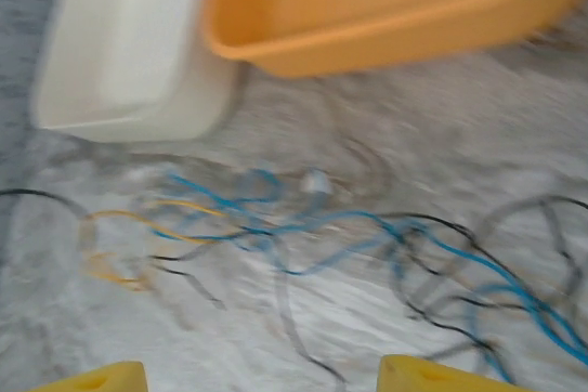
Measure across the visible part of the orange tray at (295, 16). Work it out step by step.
Real size ~ 22.3 cm
Edge pixels: (205, 17), (560, 17)
Size in the image = 560 - 205 = 355 px
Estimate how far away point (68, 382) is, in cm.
8.0
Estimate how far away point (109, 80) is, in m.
0.52
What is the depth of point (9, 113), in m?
0.69
